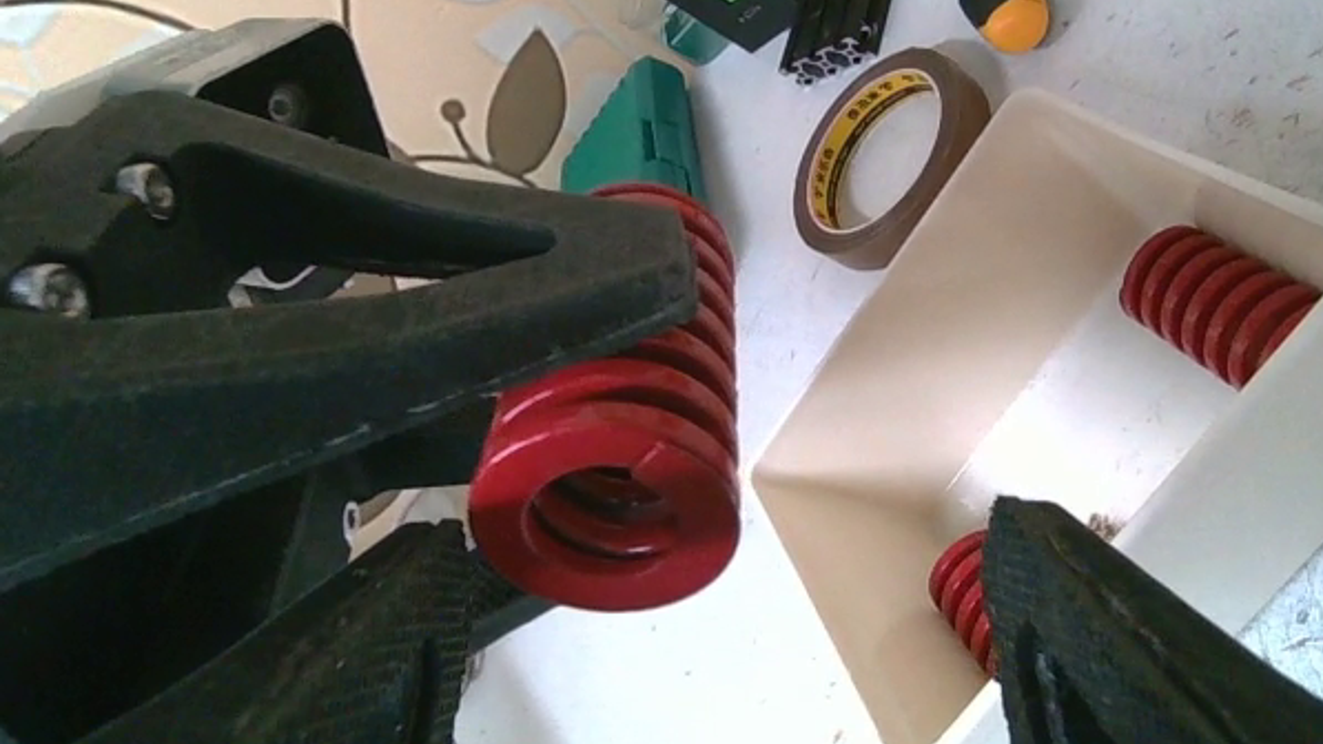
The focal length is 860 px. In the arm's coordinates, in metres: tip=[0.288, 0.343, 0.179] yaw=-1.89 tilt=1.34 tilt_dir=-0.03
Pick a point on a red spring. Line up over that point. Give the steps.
Red spring: pixel (1213, 302)
Going straight down, the gripper lands at: (711, 552)
Gap right in the picture ≈ 0.020 m
Gap up in the picture ≈ 0.095 m
Picture right, in the arm's axes = (cos(yaw), sin(yaw)) = (cos(-1.89), sin(-1.89)) = (-0.314, -0.949)
Picture up, in the arm's axes = (-sin(yaw), cos(yaw)) = (0.949, -0.314)
Move = gap right × picture right + gap up × picture up = 0.020 × (-0.314, -0.949) + 0.095 × (0.949, -0.314) = (0.084, -0.049) m
Target = tip + move = (0.288, 0.343) + (0.084, -0.049) = (0.372, 0.294) m
Length of the move = √(0.084² + (-0.049)²) = 0.097 m
Already lined up (within 0.02 m)? 0.097 ≥ 0.02, so no
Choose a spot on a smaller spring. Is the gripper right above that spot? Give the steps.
Smaller spring: pixel (958, 592)
Going straight down, the gripper lands at: (711, 552)
Gap right in the picture ≈ -0.072 m, after correcting for the viewing angle (in raw pixels, the point is right of the landing spot)
Gap up in the picture ≈ 0.052 m, after correcting for the viewing angle (in raw pixels, the point is below the landing spot)
Picture right, in the arm's axes = (cos(yaw), sin(yaw)) = (cos(-1.89), sin(-1.89)) = (-0.314, -0.949)
Picture up, in the arm's axes = (-sin(yaw), cos(yaw)) = (0.949, -0.314)
Move = gap right × picture right + gap up × picture up = -0.072 × (-0.314, -0.949) + 0.052 × (0.949, -0.314) = (0.072, 0.052) m
Target = tip + move = (0.288, 0.343) + (0.072, 0.052) = (0.360, 0.395) m
Length of the move = √(0.072² + 0.052²) = 0.089 m
Lined up (within 0.02 m)? 0.089 ≥ 0.02, so no
